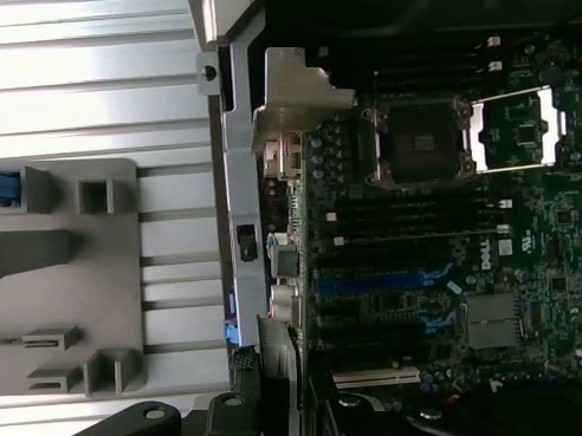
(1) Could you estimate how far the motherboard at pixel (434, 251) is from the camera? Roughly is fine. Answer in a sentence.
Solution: From where the picture was taken, the motherboard at pixel (434, 251) is about 0.41 m away.
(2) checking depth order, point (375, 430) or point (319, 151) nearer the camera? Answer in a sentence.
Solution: From the camera's viewpoint, the closer of point (375, 430) and point (319, 151) is point (375, 430).
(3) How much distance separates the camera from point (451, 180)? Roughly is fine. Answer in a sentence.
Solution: The estimated depth of point (451, 180) from the camera is 0.41 m.
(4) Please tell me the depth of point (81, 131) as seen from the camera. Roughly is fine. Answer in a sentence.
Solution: The camera's distance to point (81, 131) comes out to 0.40 m.
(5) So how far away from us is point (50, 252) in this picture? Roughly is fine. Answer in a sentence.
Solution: From the viewpoint of this photo, point (50, 252) is 0.36 m away.
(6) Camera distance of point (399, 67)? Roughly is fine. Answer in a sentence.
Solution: Relative to the camera, point (399, 67) sits at a depth of 0.41 m.
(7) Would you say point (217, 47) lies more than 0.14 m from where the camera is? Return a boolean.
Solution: true
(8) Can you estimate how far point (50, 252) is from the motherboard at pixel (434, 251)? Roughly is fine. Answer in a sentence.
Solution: Measured point to point, the motherboard at pixel (434, 251) and point (50, 252) are 0.32 m apart.
